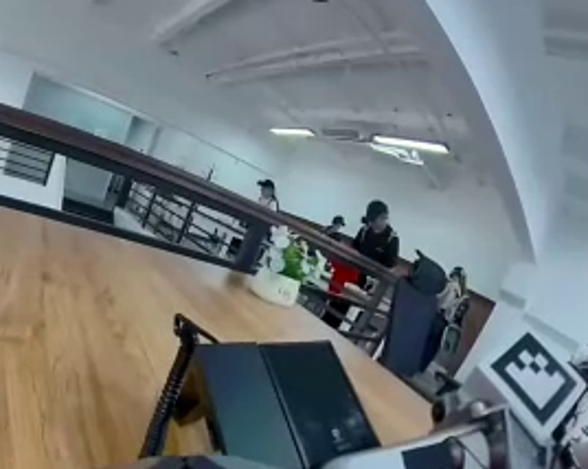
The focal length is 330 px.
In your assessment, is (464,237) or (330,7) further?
(464,237)

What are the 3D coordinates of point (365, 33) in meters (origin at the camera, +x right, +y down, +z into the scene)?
(0.995, -2.467, 4.120)

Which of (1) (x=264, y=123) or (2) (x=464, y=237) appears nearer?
(2) (x=464, y=237)

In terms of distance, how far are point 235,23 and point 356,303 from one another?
449.9 cm

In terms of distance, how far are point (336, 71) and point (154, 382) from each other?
5.399 meters

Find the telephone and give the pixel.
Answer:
(288, 399)

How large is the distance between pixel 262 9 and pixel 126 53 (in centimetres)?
275.3

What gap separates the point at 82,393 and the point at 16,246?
1.162 feet

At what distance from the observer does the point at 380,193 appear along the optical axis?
19.161 ft

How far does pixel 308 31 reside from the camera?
14.590 feet

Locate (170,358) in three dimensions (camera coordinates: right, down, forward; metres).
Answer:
(-0.138, 0.145, 0.348)

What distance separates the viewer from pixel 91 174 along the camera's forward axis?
536.0cm

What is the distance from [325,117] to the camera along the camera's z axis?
616.7cm

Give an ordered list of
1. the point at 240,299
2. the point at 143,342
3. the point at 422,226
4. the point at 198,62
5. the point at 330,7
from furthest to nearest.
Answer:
the point at 198,62 > the point at 422,226 > the point at 330,7 > the point at 240,299 > the point at 143,342

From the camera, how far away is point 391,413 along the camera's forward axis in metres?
0.540

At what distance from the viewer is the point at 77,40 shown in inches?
181.62

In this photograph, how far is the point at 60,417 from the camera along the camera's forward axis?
0.176m

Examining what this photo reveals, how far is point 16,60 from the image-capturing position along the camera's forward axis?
13.680ft
